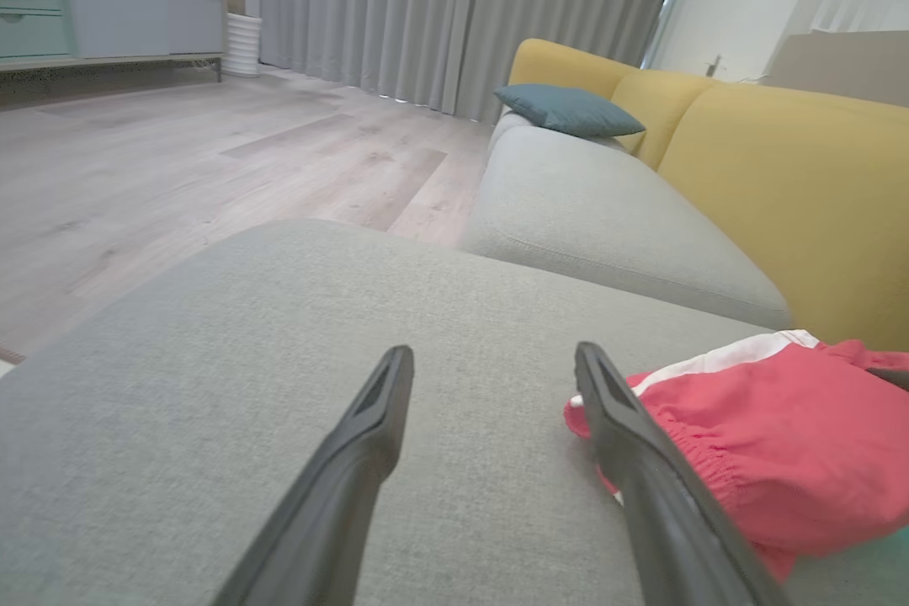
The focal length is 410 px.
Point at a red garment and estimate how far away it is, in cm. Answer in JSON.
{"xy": [811, 444], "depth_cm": 20.6}
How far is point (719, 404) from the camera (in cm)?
23.1
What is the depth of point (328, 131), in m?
2.11
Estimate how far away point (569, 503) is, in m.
0.22
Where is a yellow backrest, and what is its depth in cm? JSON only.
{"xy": [867, 194], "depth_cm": 64.3}
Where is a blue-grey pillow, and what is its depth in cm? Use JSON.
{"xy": [568, 110], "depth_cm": 157.2}
